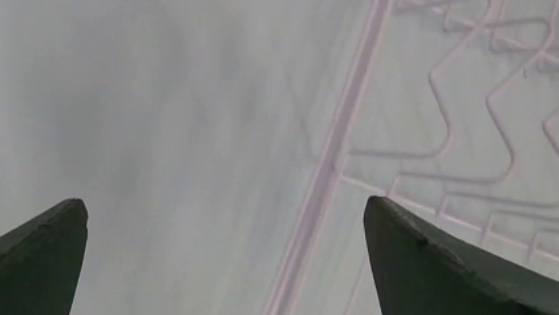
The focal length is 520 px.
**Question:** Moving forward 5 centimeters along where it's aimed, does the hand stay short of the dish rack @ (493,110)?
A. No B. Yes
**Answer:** B.

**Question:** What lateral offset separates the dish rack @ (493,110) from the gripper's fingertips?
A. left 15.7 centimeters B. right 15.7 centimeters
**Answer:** B.

